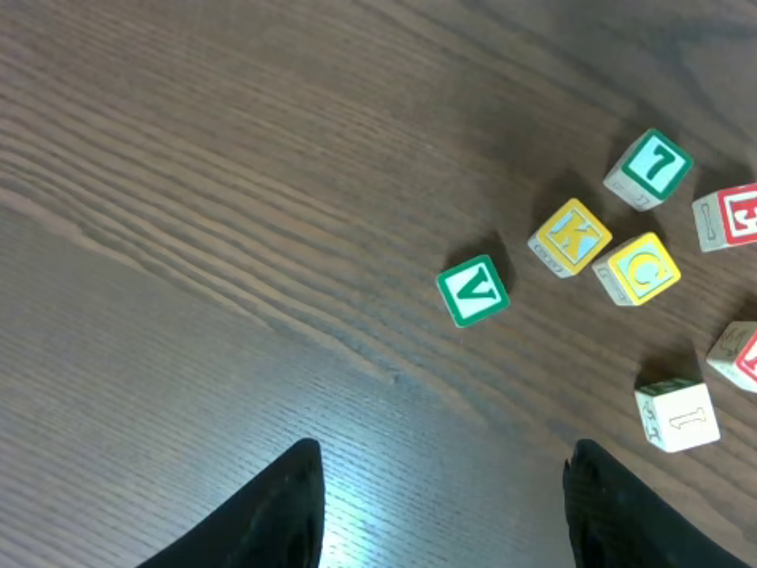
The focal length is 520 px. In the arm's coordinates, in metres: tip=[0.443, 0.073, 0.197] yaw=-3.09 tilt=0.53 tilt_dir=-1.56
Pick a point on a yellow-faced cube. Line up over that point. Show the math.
Yellow-faced cube: pixel (570, 239)
Where the gripper would land: (429, 373)
Gap right in the picture: about 0.073 m
Gap up in the picture: about 0.073 m
Picture right, in the arm's axes = (cos(yaw), sin(yaw)) = (cos(-3.09), sin(-3.09)) = (-0.999, -0.052)
Picture up, in the arm's axes = (-sin(yaw), cos(yaw)) = (0.052, -0.999)
Move = gap right * picture right + gap up * picture up = 0.073 * (-0.999, -0.052) + 0.073 * (0.052, -0.999) = (-0.069, -0.077) m
Target = tip + move = (0.443, 0.073) + (-0.069, -0.077) = (0.374, -0.004) m
Distance to move = sqrt((-0.069)^2 + (-0.077)^2) = 0.103 m
Already lined up (within 0.02 m)? 0.103 >= 0.02, so no
